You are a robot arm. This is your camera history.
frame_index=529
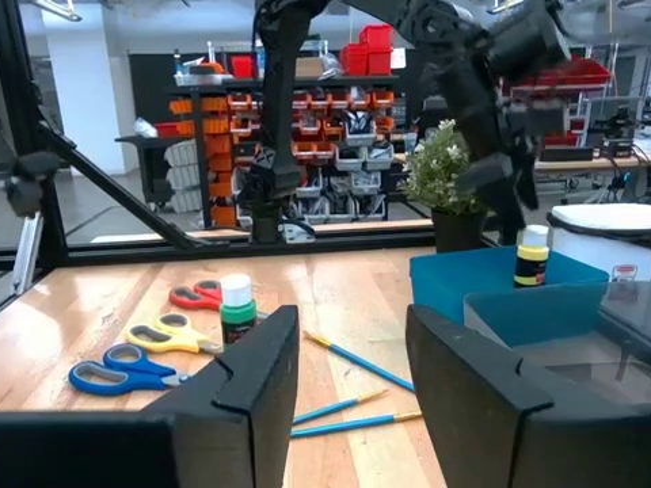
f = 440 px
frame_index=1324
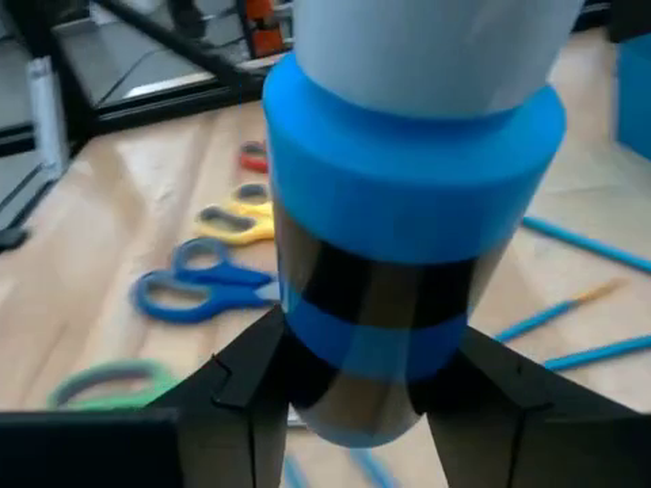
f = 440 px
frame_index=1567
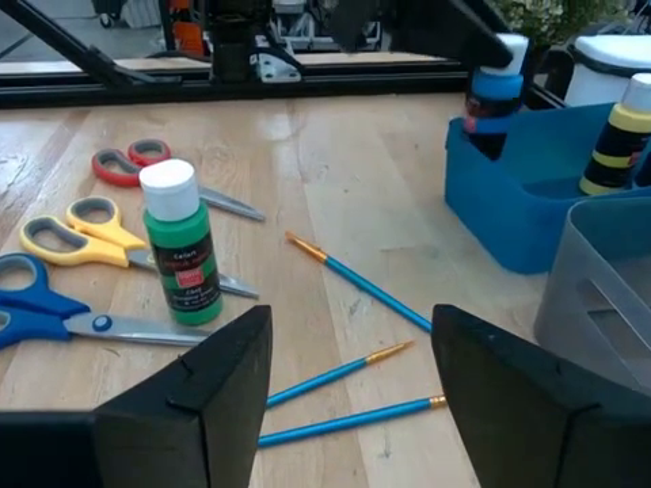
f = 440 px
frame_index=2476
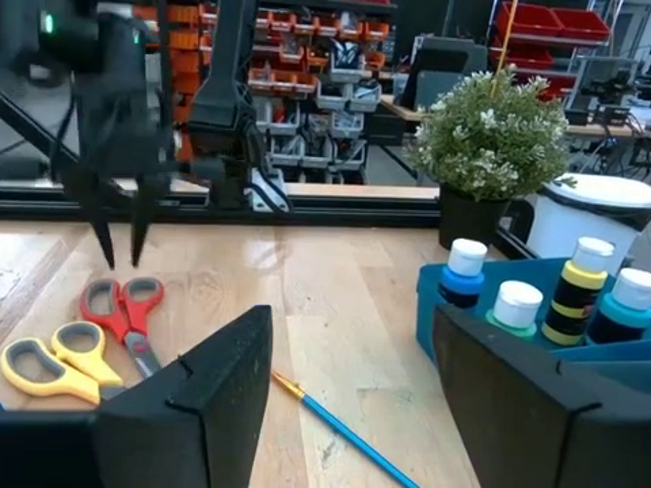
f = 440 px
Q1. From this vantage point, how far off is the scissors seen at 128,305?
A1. Approx. 39.5 centimetres.

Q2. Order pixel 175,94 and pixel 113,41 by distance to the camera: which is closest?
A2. Pixel 113,41.

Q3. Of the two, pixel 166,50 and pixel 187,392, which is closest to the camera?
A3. Pixel 187,392.

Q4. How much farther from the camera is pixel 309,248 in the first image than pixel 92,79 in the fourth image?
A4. 44.1 centimetres.

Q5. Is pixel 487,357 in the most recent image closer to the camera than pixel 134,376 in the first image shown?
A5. Yes.

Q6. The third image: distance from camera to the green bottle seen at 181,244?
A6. Approx. 22.6 centimetres.

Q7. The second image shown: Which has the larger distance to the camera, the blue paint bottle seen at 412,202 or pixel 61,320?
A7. Pixel 61,320.

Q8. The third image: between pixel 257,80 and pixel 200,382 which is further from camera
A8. Pixel 257,80.

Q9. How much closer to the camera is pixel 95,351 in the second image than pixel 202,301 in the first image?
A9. 28.8 centimetres.

